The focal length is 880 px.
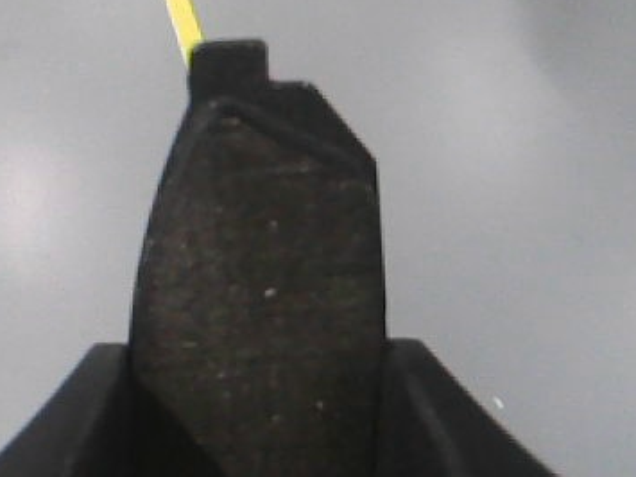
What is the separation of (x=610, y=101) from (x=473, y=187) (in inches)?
13.98

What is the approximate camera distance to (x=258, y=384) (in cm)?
12.9

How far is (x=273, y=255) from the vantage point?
12.8 centimetres

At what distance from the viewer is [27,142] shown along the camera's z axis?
1706 mm

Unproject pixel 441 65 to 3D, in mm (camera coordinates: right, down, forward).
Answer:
(252, -354, 1809)

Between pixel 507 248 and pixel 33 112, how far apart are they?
38.74 inches

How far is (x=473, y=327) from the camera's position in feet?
4.419

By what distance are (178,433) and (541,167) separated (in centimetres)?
151.5

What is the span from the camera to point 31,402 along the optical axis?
1.281 metres

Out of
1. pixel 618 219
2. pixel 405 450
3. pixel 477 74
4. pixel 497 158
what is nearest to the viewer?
pixel 405 450

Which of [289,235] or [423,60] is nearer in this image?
[289,235]

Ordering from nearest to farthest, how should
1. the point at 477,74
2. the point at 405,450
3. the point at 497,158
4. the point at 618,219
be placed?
the point at 405,450 < the point at 618,219 < the point at 497,158 < the point at 477,74

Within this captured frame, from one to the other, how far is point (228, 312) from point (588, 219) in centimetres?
143.4

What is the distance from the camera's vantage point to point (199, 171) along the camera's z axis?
0.413ft

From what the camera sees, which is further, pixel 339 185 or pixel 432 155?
pixel 432 155

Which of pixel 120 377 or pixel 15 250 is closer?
pixel 120 377

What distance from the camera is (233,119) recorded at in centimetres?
12.7

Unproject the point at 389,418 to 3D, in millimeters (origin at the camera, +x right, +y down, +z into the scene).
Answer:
(10, 25, 125)

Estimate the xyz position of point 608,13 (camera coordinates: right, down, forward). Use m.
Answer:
(0.613, -0.478, 1.899)

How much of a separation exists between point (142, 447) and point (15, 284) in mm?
1399

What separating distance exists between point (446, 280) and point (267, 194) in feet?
4.271

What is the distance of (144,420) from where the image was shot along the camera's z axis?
130 mm

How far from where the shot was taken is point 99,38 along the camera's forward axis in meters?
1.943
